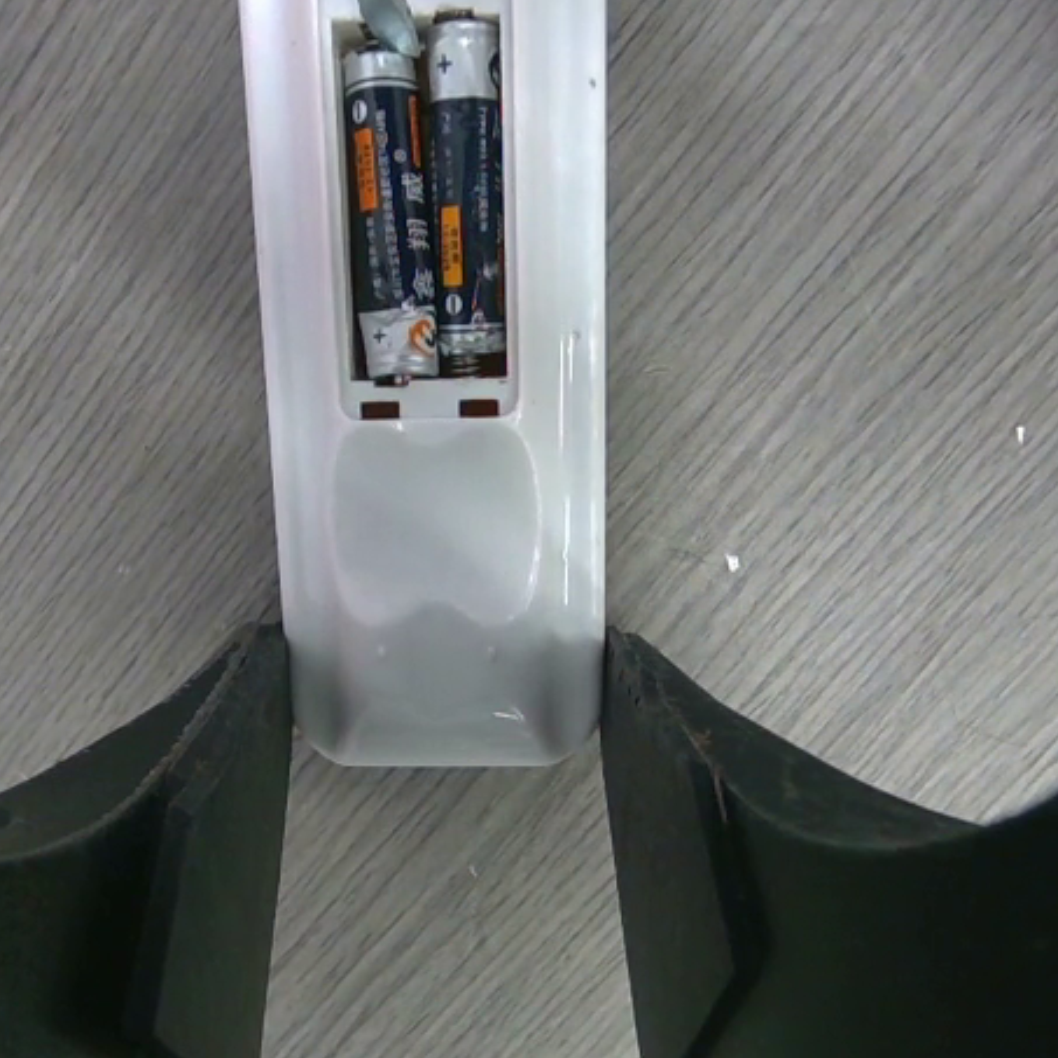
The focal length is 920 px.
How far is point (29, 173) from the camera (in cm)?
13.9
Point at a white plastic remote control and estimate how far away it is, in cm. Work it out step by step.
Position in the image: (423, 543)
Edge pixels: (265, 373), (606, 373)
Size in the image = 606 - 265 = 341 px
True size ≈ 4.7 cm
Depth = focal length * true size / size in the image = 920 * 4.7 / 341 = 12.7 cm
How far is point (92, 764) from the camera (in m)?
0.092
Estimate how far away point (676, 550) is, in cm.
14.9
